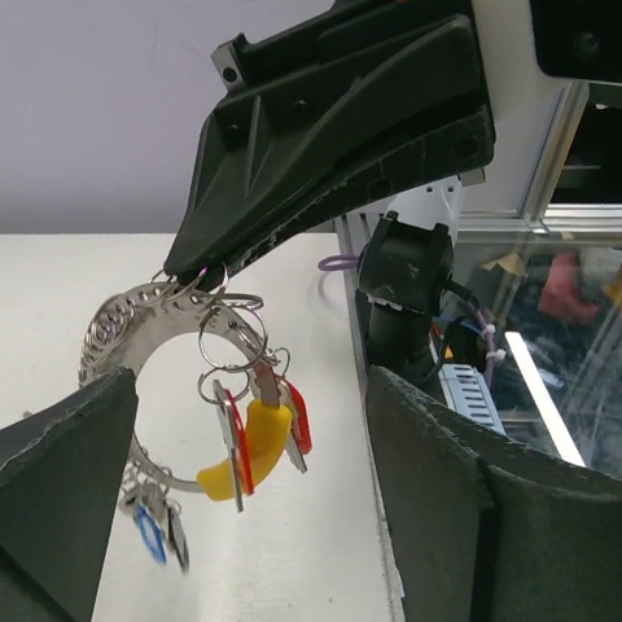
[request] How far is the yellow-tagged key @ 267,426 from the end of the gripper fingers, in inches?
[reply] 1.7 inches
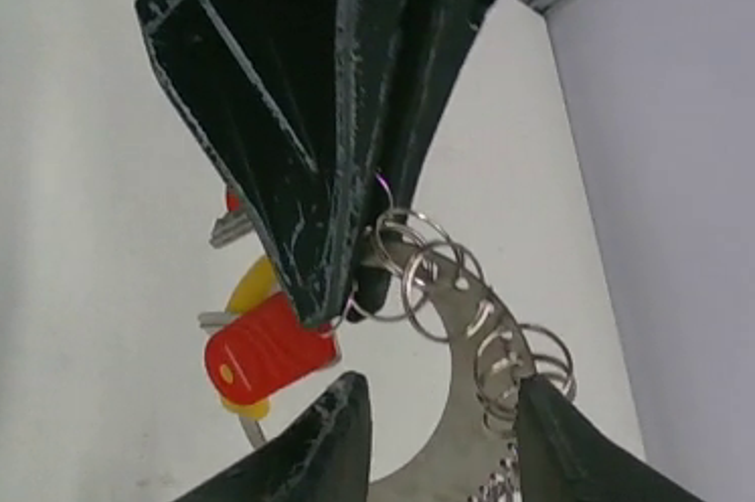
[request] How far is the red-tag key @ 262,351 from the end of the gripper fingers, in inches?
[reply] 2.8 inches
